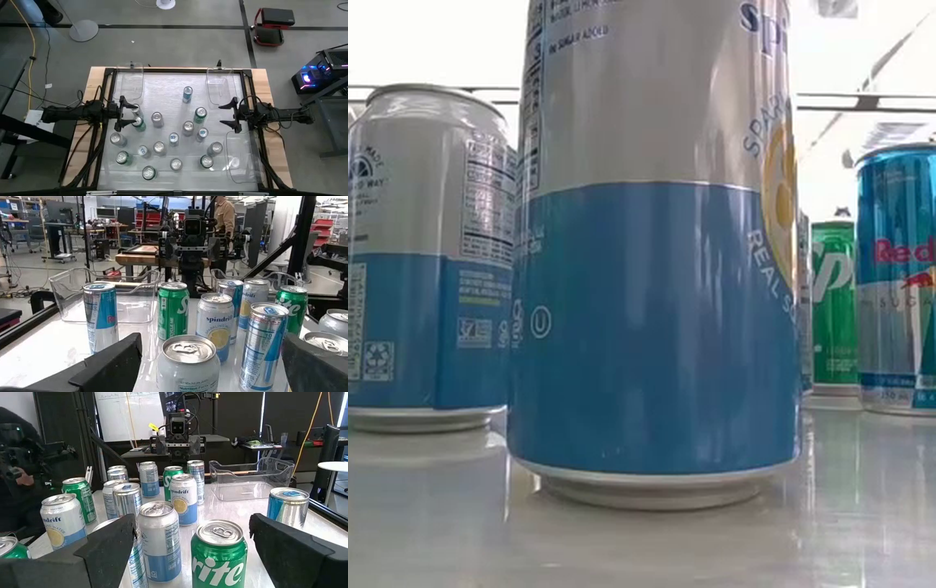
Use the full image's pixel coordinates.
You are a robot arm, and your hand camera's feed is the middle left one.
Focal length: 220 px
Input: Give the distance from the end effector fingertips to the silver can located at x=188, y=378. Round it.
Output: 10 centimetres
